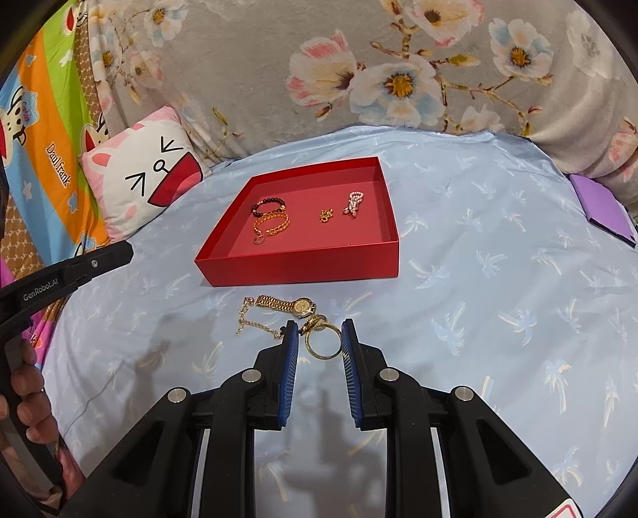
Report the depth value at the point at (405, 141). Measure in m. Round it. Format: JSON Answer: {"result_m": 0.47}
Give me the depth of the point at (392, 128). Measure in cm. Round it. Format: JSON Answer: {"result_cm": 51}
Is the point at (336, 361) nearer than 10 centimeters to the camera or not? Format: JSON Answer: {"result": false}
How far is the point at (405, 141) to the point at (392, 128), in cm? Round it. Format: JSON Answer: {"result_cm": 8}
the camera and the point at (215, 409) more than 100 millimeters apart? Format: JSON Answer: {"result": false}
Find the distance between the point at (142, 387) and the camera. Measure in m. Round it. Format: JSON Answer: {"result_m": 0.21}
